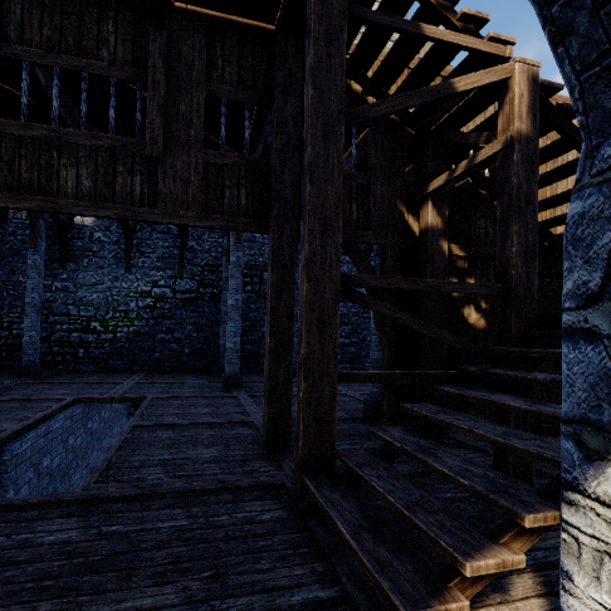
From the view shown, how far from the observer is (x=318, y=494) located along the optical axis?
10.1 feet

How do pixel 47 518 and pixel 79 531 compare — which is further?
pixel 47 518

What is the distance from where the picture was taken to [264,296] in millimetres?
17687

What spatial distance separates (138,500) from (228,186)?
4.00m

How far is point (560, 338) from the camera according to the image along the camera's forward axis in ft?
13.6

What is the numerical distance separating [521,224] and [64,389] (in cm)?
1113

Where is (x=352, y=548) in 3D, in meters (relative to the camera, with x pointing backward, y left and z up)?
(-2.35, -0.29, -1.47)

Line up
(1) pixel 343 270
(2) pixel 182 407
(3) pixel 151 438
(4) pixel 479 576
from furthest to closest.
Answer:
(1) pixel 343 270
(2) pixel 182 407
(3) pixel 151 438
(4) pixel 479 576

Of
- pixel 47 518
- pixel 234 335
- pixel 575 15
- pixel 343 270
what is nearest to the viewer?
pixel 575 15

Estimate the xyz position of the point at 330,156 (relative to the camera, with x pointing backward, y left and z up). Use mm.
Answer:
(-3808, -235, 1373)

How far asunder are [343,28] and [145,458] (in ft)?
17.1

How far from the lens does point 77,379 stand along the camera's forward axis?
1286cm

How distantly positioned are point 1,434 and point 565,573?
6929 millimetres

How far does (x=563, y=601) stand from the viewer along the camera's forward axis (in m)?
1.87

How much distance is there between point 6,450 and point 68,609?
4564 mm

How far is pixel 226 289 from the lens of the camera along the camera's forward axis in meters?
14.8

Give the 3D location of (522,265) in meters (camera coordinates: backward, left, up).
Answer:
(-4.32, -2.35, 0.42)

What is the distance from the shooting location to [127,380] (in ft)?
41.2

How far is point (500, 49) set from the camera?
4.47 metres

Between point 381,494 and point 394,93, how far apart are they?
5.35 meters

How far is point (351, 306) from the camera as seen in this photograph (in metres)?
18.5

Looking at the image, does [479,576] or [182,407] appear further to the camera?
[182,407]

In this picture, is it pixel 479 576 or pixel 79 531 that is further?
pixel 79 531
